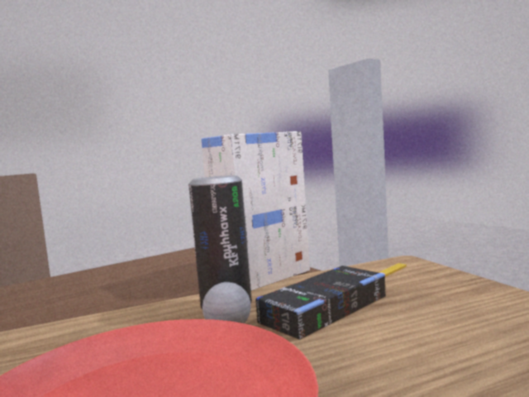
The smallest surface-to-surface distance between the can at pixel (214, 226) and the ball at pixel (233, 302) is 0.009 m.
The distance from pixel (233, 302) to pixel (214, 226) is 0.077 m.
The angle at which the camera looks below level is 7°.
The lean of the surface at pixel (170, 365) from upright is 90°.
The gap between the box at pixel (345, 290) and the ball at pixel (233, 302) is 0.006 m.
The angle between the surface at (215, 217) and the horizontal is 90°.
